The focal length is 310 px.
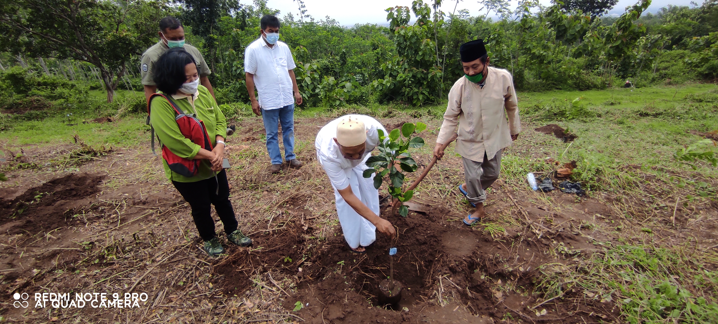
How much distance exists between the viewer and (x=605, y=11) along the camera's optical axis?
21.2 metres

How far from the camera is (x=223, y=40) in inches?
449

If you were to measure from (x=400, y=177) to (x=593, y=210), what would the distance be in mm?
2228

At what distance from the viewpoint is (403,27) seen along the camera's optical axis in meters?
7.31

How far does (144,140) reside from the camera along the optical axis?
560 cm

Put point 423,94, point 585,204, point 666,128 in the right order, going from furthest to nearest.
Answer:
1. point 423,94
2. point 666,128
3. point 585,204

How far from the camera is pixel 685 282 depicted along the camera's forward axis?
2.00m

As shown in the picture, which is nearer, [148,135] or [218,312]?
[218,312]

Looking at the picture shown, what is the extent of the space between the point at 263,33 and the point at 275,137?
1180 millimetres

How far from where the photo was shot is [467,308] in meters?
2.03

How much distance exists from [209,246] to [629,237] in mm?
3406

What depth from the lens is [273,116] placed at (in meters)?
3.61

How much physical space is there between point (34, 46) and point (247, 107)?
597 centimetres

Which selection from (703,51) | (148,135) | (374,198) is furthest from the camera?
(703,51)

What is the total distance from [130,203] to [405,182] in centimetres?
308

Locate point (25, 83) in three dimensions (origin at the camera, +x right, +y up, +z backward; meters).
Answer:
(-10.40, 2.44, -9.54)

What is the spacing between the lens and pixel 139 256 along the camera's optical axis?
2576 mm

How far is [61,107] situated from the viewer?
860 centimetres

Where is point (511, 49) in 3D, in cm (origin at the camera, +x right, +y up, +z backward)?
(480, 354, -960)

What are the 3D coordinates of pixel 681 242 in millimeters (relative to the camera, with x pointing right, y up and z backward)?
(2536, -635, -2403)

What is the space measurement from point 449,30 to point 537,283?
6.47 meters

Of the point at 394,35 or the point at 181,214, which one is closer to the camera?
the point at 181,214
